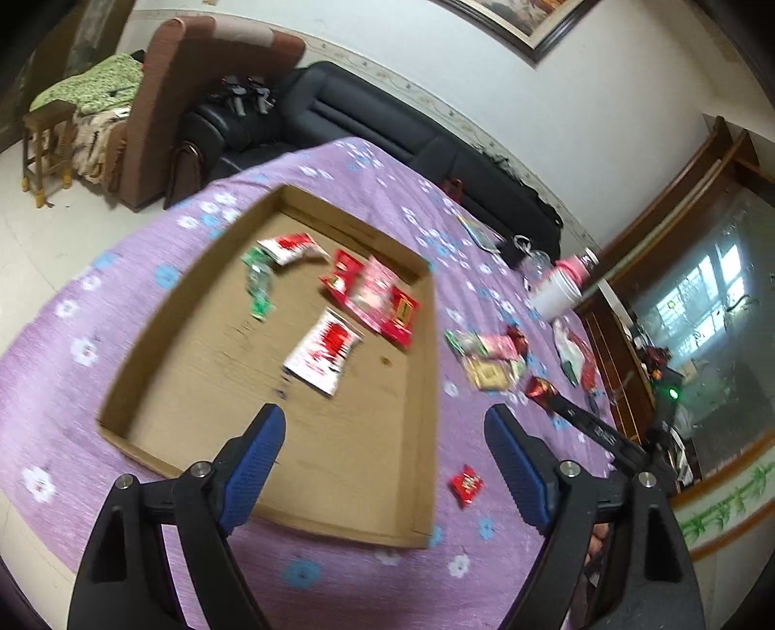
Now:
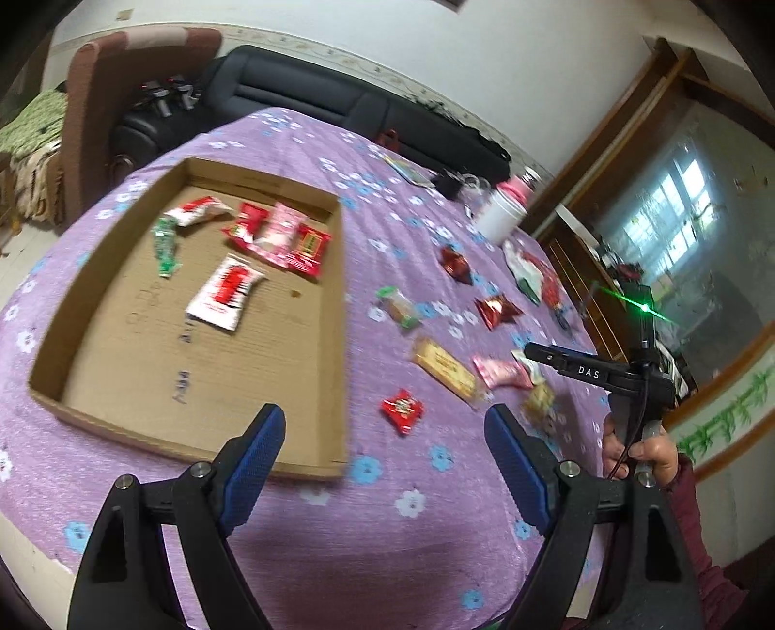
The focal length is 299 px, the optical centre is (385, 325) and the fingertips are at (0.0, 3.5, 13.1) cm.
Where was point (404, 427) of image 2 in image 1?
[467, 501]
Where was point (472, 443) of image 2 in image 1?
[511, 517]
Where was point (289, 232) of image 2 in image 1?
[384, 294]
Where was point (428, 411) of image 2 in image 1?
[483, 487]
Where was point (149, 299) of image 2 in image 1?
[241, 340]
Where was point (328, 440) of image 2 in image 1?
[408, 510]
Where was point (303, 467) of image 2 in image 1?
[387, 536]
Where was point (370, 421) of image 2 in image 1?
[438, 493]
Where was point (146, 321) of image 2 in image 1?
[237, 365]
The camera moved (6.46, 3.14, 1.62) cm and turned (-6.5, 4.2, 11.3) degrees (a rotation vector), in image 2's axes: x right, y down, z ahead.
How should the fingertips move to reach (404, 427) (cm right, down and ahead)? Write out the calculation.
Match in image 1: (467, 501)
Lens distortion: too large to triangulate
Depth by eye ≈ 22.2 cm
Right of the camera ≈ 1.5 cm
Down from the camera ≈ 7.9 cm
From the fingertips = (right, down, depth) − fingertips = (1.5, 7.9, 22.2) − (0.0, 3.5, 13.1) = (1.5, 4.4, 9.1) cm
If I closed now, would that point be between the fingertips? no
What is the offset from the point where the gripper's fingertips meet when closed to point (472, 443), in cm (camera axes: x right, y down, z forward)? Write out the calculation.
Match in image 1: (511, 517)
Lens distortion: too large to triangulate
Depth by eye ≈ 25.8 cm
Right of the camera ≈ 8.3 cm
Down from the camera ≈ 11.1 cm
From the fingertips = (right, down, depth) − fingertips = (8.3, 11.1, 25.8) − (0.0, 3.5, 13.1) = (8.3, 7.6, 12.7) cm
If I closed now, would that point be between the fingertips? no
